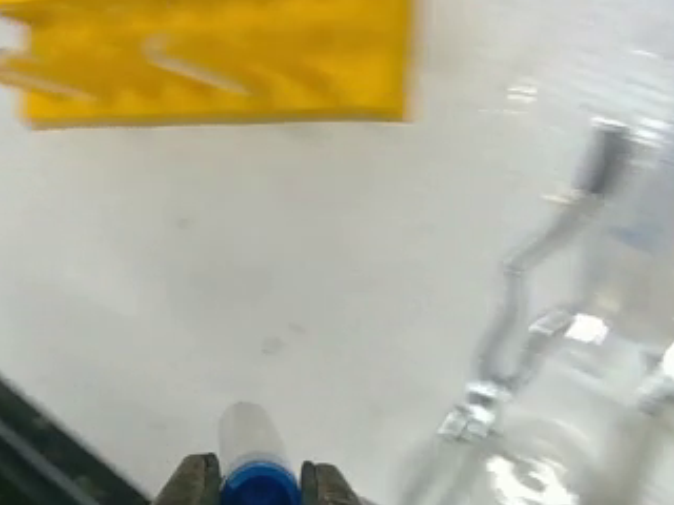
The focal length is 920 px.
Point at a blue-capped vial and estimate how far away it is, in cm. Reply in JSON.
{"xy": [262, 499], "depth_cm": 13.3}
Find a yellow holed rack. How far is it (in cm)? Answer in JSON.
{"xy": [207, 13], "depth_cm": 43.7}
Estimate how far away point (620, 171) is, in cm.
34.9
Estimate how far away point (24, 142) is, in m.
0.533
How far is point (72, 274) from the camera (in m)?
0.513
